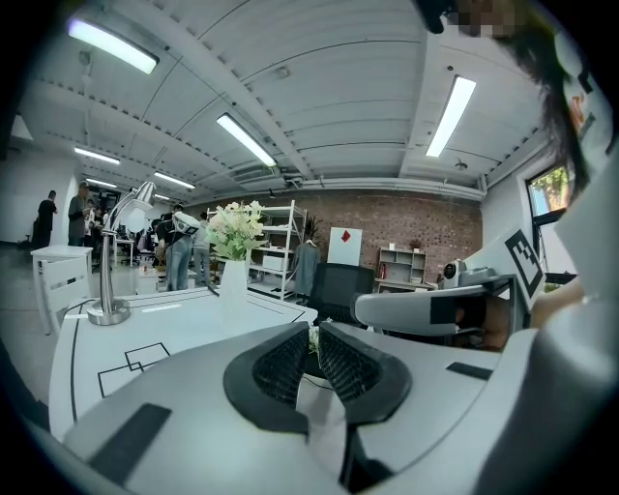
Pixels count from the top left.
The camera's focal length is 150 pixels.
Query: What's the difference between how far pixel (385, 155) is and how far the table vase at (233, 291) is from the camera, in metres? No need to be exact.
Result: 1.8
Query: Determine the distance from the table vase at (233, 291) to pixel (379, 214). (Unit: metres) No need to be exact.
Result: 3.0
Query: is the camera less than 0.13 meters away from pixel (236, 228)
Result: No
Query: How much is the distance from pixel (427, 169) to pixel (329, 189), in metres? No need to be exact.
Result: 2.0
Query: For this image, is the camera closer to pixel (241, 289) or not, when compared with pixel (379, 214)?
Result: Yes
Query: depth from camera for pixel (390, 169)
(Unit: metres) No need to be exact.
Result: 2.5
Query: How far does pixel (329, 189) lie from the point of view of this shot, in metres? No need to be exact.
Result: 3.0
